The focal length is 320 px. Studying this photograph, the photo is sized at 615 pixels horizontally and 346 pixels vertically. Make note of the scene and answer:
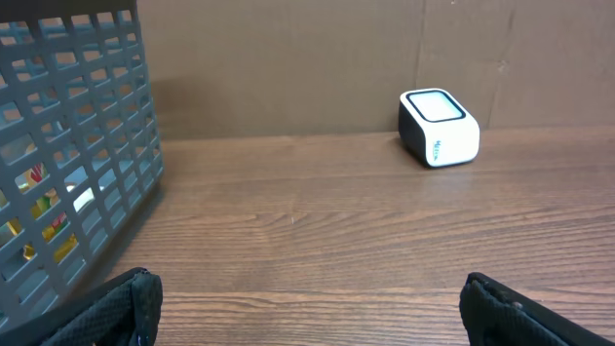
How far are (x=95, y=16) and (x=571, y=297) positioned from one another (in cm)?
49.3

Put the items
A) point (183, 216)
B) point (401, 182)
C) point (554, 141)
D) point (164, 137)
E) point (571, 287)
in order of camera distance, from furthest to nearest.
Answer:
1. point (164, 137)
2. point (554, 141)
3. point (401, 182)
4. point (183, 216)
5. point (571, 287)

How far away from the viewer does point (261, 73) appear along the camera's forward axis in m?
0.585

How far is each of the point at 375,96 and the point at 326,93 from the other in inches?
3.58

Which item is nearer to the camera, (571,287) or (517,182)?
(571,287)

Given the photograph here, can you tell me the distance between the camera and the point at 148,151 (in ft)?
1.284

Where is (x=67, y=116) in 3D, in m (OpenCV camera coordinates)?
(-0.192, -0.045, 0.251)

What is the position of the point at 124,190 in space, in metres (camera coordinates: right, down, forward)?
(-0.197, 0.019, 0.339)

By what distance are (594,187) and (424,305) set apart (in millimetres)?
321

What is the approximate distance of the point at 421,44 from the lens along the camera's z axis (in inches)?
21.32

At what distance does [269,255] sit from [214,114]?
38.2cm

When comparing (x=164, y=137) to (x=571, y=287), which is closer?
(x=571, y=287)

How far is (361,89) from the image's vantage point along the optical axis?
1.923 feet

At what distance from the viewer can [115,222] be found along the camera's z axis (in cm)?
32.8

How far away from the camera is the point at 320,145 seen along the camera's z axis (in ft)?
1.904

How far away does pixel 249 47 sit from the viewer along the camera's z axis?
1.850 ft

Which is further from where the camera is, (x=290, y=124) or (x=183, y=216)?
(x=290, y=124)

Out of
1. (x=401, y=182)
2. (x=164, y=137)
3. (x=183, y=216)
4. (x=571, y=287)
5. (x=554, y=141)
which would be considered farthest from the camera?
(x=164, y=137)

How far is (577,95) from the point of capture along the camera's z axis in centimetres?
56.8

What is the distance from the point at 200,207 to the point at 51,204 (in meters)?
0.189

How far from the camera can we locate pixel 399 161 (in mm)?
509

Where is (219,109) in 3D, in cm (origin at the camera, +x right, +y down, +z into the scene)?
(-17.3, -12.5, 62.4)

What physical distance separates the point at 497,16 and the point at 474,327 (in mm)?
584
